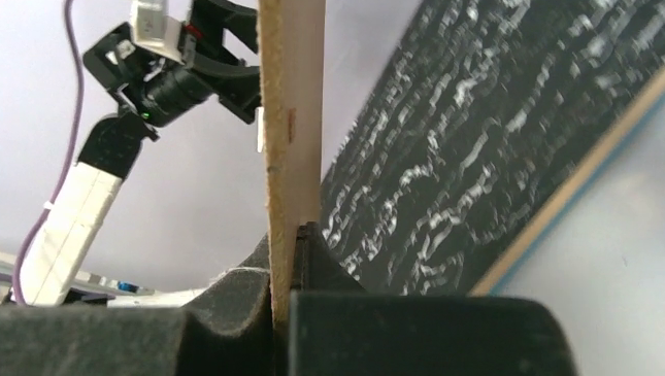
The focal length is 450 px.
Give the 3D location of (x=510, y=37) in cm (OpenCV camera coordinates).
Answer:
(23.7, -20.0, 59.4)

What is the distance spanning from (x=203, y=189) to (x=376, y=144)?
35.1 cm

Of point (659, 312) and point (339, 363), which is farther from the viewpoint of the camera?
point (659, 312)

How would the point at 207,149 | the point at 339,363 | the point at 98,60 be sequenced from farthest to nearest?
1. the point at 207,149
2. the point at 98,60
3. the point at 339,363

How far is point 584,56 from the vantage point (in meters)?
0.488

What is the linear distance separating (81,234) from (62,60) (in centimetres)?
37.4

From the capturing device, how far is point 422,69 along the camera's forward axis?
0.750 m

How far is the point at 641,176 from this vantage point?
15.45 inches

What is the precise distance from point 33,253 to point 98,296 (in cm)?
38.5

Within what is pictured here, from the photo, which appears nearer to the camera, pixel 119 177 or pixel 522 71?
pixel 119 177

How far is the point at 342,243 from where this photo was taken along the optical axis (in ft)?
2.573

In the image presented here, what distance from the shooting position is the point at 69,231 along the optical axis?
0.502 metres

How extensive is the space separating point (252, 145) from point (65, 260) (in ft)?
1.392

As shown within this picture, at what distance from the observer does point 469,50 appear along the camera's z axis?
2.166ft

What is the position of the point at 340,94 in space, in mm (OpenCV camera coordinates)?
(15, -184, 872)

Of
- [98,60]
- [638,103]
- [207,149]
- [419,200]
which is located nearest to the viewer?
[638,103]

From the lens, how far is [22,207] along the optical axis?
807mm

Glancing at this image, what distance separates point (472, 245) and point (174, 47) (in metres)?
0.399

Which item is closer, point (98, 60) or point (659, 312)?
point (659, 312)

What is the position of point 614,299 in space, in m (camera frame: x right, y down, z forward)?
(0.235, 0.093, 0.380)

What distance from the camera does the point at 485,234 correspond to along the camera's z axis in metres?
0.521

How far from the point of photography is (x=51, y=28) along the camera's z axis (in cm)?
69.4

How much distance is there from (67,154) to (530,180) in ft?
2.348
